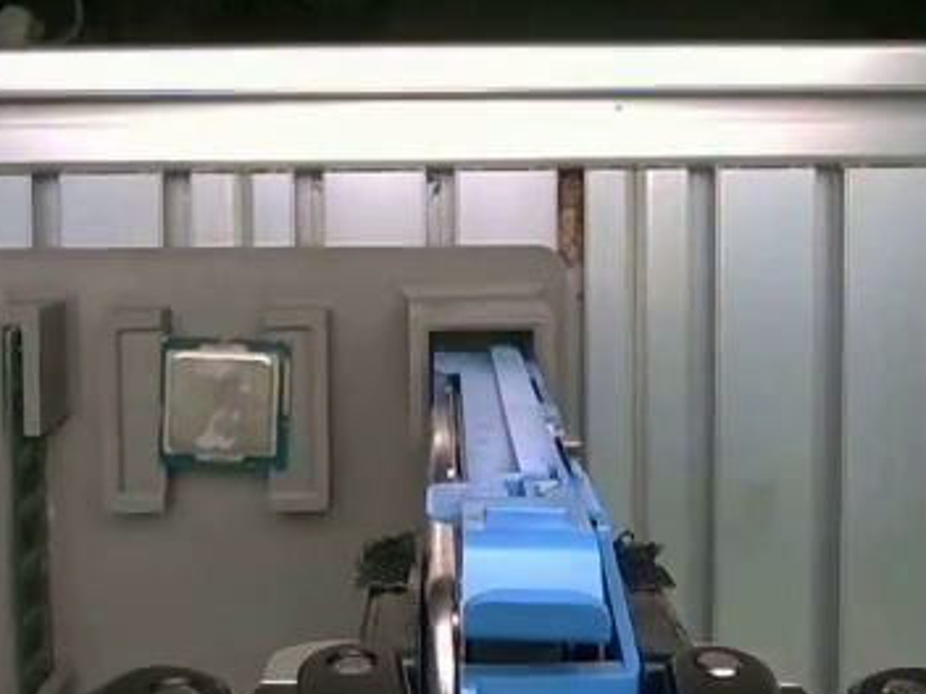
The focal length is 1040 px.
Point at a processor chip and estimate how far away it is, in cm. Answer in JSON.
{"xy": [224, 387], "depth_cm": 29.5}
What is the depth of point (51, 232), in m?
0.313
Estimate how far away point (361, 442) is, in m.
0.307
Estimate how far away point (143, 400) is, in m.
0.299
